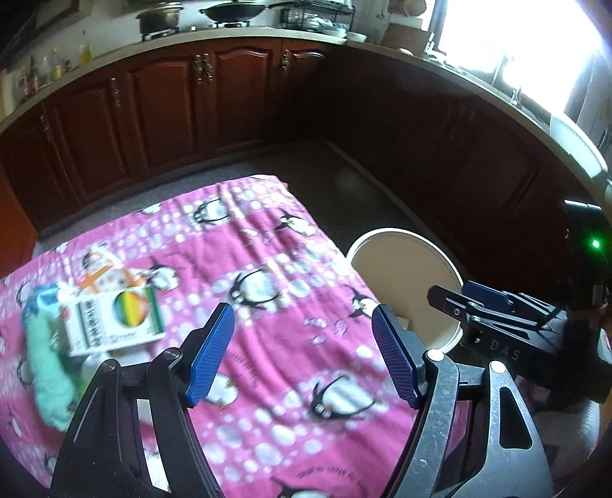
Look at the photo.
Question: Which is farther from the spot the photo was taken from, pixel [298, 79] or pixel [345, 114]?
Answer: pixel [345, 114]

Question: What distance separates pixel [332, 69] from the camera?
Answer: about 43 inches

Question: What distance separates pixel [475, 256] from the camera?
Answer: about 35 inches

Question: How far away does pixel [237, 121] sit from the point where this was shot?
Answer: about 44 inches

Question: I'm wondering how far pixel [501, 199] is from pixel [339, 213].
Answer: about 31 inches

